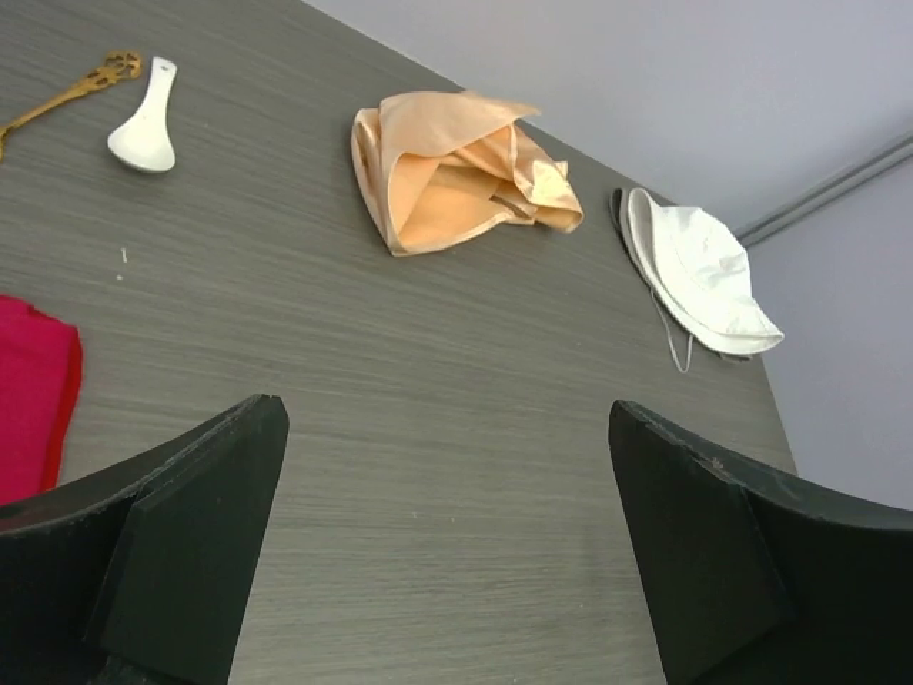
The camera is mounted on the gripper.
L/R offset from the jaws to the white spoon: left 0.225 meters
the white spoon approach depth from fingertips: 0.292 meters
